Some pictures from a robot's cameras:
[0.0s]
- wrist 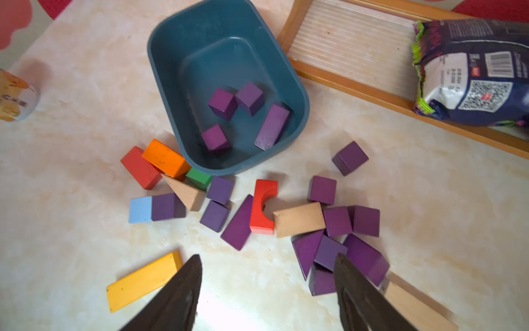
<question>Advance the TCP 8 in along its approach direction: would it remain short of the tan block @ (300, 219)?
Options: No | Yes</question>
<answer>No</answer>
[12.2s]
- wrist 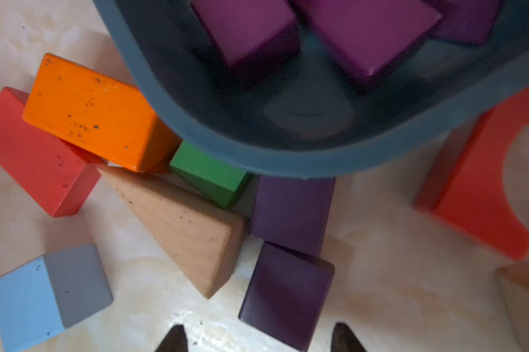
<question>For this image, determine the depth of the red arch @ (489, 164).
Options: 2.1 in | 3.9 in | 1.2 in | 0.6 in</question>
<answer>3.9 in</answer>
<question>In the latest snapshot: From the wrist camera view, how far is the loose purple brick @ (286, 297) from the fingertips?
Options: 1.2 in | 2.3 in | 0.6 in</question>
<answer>1.2 in</answer>
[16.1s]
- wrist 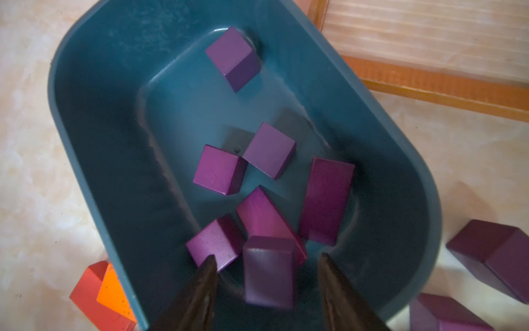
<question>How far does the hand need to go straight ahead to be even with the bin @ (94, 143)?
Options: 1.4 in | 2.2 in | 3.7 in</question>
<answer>2.2 in</answer>
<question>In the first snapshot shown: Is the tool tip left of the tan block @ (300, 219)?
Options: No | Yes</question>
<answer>Yes</answer>
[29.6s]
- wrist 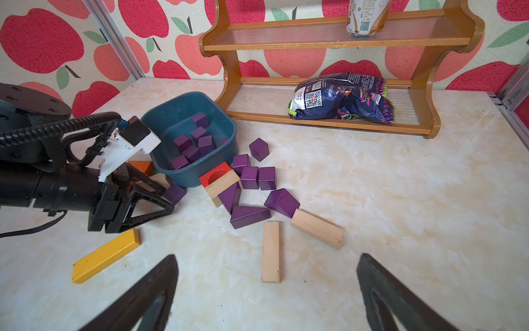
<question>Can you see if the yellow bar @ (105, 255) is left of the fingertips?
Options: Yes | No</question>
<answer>Yes</answer>
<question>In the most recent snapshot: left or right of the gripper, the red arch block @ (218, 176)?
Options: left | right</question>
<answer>left</answer>
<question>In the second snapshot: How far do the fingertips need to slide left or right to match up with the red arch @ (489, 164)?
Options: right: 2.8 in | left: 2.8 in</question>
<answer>right: 2.8 in</answer>
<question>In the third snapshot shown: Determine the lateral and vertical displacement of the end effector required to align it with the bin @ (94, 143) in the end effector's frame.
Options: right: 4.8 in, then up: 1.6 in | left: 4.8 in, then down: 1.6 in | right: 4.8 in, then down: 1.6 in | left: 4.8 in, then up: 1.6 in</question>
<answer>left: 4.8 in, then up: 1.6 in</answer>
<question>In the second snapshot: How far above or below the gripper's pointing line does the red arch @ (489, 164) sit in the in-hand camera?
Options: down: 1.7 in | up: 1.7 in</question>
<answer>up: 1.7 in</answer>
